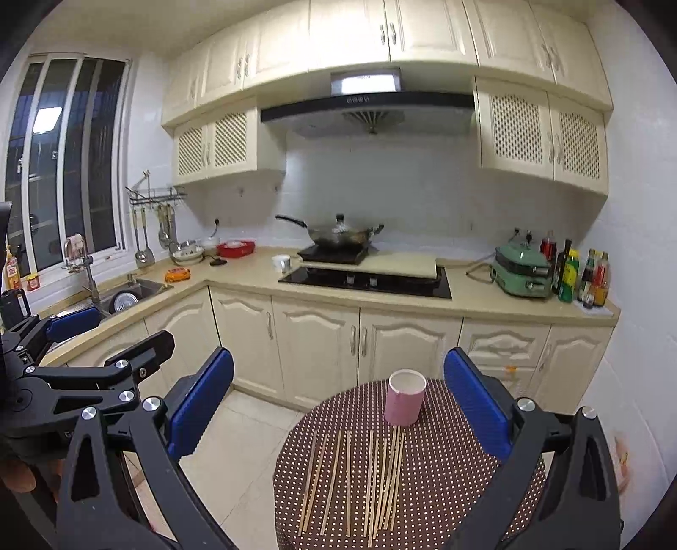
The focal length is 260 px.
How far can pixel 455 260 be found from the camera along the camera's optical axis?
1279 millimetres

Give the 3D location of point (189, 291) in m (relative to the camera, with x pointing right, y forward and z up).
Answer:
(-0.693, 1.079, -0.073)

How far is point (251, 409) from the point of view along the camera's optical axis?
1.29m

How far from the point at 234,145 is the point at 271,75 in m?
0.44

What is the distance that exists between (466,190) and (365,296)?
78.3cm

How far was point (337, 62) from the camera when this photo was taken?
0.80 m

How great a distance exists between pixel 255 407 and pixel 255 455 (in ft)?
1.13

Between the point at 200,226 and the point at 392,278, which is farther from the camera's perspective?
the point at 200,226

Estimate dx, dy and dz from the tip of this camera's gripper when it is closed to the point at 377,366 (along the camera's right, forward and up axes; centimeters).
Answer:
(15.8, 89.3, -33.3)

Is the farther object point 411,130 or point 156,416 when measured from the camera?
point 411,130

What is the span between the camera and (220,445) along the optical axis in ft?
3.33

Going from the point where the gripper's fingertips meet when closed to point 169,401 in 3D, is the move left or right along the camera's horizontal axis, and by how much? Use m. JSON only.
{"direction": "left", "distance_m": 0.068}

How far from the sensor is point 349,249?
1.14 m

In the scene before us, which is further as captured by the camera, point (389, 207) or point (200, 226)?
point (200, 226)

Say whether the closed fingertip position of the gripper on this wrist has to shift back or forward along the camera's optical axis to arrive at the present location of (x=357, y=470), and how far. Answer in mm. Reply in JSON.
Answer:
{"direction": "forward", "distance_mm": 257}

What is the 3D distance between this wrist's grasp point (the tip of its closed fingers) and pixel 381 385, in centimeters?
56.1

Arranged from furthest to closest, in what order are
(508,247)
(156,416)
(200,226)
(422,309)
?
1. (200,226)
2. (508,247)
3. (422,309)
4. (156,416)

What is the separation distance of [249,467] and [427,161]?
1.73 metres

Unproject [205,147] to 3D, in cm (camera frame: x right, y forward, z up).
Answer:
(-77.9, 125.0, 75.1)

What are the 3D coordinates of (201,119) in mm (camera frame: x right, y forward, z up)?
(-822, 1199, 940)

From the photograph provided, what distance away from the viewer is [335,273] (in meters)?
1.20

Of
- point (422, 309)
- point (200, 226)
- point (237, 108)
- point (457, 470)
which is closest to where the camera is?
point (457, 470)

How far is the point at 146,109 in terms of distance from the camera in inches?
40.57

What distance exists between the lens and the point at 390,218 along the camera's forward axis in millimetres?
1357

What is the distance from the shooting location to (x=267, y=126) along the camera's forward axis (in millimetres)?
1191

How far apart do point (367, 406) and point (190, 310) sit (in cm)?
94.0

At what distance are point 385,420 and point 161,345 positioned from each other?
0.51 meters
